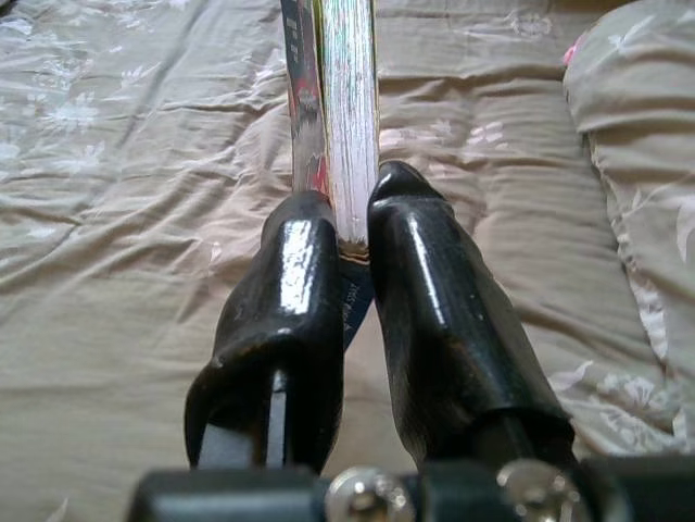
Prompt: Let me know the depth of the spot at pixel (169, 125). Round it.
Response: ~22 inches

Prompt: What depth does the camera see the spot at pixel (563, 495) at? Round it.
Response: ~2 inches

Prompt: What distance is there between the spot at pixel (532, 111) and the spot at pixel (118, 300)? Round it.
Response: ~21 inches

